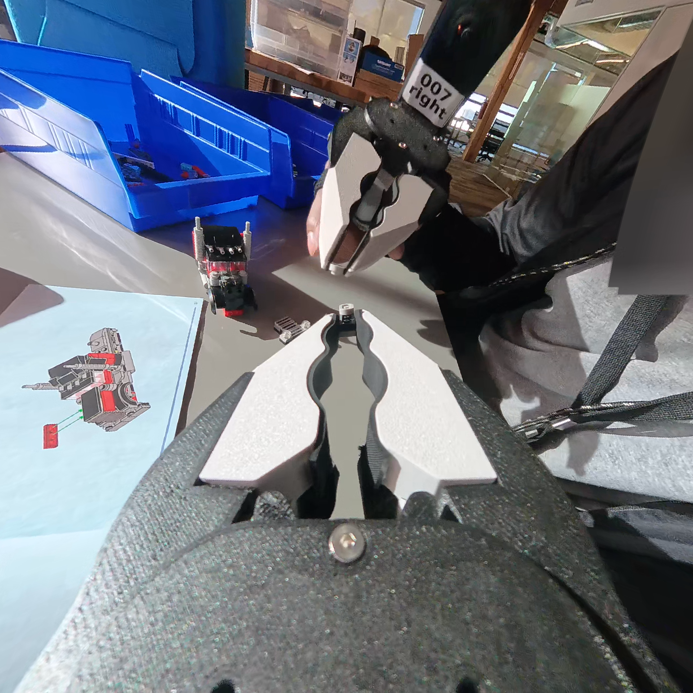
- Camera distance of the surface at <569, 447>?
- Approximately 22.6 centimeters.
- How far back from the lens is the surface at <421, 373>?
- Approximately 9.4 centimeters.
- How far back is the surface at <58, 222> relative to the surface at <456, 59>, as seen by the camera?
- Approximately 11.6 centimeters.
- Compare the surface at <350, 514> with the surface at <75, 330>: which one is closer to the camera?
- The surface at <350, 514>.
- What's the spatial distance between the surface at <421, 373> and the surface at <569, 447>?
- Approximately 21.0 centimeters.
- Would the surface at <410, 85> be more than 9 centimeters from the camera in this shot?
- Yes.
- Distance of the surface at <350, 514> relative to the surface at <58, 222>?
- Approximately 39.3 centimeters.
